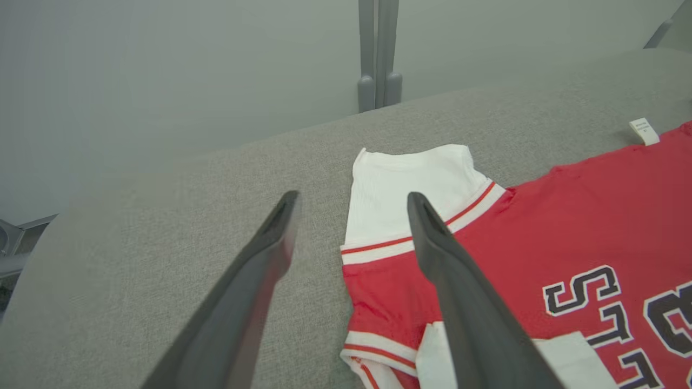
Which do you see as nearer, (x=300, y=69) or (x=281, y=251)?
(x=281, y=251)

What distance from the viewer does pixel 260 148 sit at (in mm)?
335

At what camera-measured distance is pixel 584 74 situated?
0.38m

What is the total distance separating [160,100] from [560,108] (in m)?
0.69

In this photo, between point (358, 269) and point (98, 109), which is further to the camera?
point (98, 109)

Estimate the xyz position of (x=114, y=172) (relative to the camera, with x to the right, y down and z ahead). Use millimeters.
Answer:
(-557, -33, 616)

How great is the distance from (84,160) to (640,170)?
0.95 meters

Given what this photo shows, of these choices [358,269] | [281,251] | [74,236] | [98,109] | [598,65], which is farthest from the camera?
[98,109]

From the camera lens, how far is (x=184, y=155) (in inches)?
25.26

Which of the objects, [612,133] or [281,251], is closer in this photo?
[281,251]

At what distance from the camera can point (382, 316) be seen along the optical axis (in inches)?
7.73

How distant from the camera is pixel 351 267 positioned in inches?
8.53

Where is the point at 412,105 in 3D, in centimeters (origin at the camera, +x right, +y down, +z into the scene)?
(9.6, -11.6, 37.7)

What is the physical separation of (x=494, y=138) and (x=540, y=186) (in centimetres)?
7.6

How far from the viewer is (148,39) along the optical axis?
1.447 feet

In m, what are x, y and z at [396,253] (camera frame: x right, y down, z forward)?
(0.043, 0.058, 0.222)

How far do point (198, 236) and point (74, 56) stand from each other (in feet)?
1.49

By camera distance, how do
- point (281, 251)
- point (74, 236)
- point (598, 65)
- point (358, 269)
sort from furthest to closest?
point (598, 65) > point (74, 236) > point (358, 269) > point (281, 251)

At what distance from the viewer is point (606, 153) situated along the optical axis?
10.58 inches

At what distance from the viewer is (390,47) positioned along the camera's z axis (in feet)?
1.88

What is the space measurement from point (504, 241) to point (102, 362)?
1.130 ft

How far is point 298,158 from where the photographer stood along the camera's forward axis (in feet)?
1.01

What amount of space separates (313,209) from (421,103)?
0.23m
